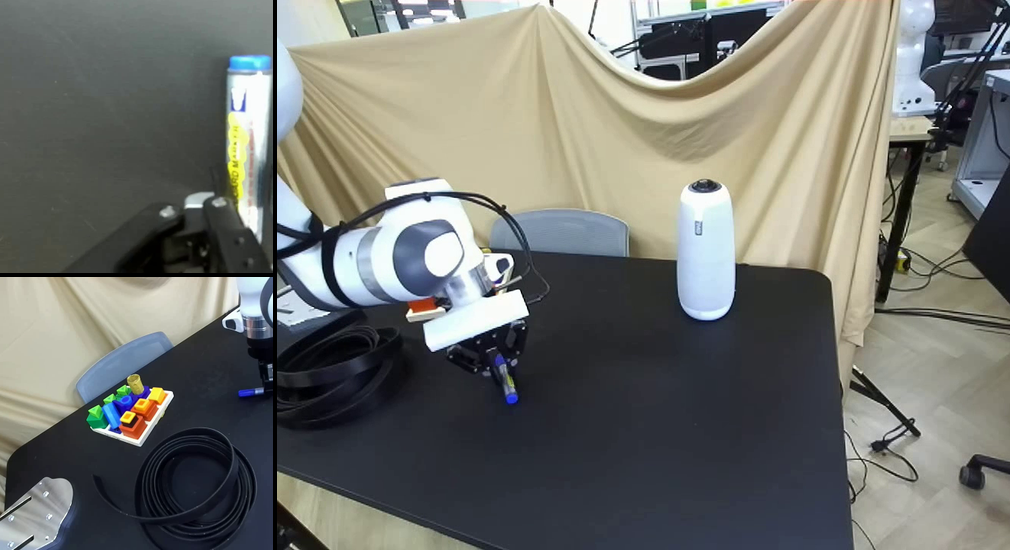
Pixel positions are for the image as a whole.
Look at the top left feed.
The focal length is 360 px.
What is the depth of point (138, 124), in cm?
18.0
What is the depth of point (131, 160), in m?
0.186
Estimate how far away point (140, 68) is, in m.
0.171
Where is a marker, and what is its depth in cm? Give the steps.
Position in the image: (248, 117)
Edges: (226, 147), (267, 148)
Span in pixels = √((267 - 226)² + (148 - 147)²) = 41 px
Actual span ≈ 1.8 cm
Distance = focal length · actual span / span in pixels = 360 · 1.8 / 41 = 15.8 cm
